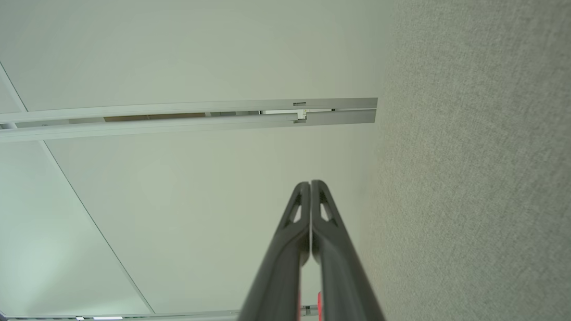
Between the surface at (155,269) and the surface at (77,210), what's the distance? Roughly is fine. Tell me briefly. Around 37 cm, point to point.
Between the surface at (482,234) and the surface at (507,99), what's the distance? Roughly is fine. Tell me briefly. Around 9 cm, point to point.
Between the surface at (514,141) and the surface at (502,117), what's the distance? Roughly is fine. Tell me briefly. Around 2 cm, point to point.
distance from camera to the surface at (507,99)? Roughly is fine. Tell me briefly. Approximately 15 cm.
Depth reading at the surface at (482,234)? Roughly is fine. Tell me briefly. That's 17 cm.
